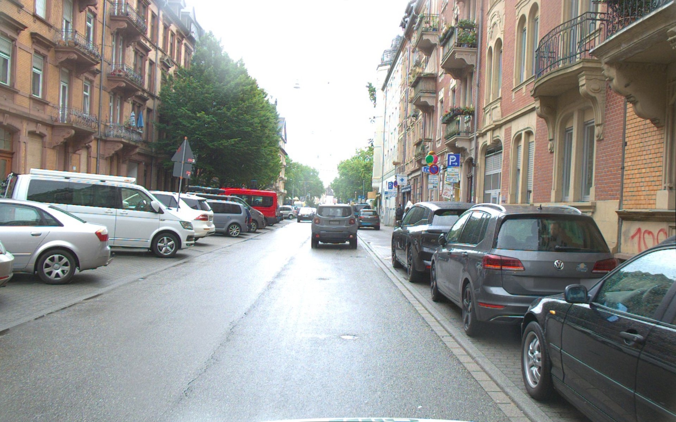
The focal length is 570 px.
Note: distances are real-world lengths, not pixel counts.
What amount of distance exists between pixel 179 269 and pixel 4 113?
15978 mm

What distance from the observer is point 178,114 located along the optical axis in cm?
4058

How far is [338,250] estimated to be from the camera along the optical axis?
20387 mm

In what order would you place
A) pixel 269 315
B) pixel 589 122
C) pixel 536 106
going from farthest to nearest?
pixel 536 106 → pixel 589 122 → pixel 269 315

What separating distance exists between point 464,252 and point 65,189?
1142 cm

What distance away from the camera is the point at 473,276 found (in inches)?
262

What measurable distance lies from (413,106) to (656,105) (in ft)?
98.2

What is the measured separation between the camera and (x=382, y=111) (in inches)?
2784

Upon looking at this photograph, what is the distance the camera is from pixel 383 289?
10870 mm

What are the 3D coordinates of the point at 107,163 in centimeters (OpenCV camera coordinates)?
(-1472, -264, 3545)

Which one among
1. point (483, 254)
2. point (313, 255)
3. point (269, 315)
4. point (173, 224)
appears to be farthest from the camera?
point (313, 255)

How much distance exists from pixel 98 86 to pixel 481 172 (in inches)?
939

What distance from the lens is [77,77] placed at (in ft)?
102

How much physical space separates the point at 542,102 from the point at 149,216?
10.8 meters

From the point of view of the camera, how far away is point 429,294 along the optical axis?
10.3m

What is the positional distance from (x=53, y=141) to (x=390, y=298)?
24.7m

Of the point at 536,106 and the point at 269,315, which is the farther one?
the point at 536,106

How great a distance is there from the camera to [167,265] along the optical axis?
14080mm

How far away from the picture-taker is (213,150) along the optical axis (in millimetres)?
43042

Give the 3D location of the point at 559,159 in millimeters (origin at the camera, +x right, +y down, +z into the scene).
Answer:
(5470, -1158, 14381)

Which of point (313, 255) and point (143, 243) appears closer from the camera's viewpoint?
point (143, 243)

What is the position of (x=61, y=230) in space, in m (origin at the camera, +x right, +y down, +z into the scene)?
(-5.13, 0.40, 10.33)

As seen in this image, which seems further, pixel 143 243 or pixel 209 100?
pixel 209 100
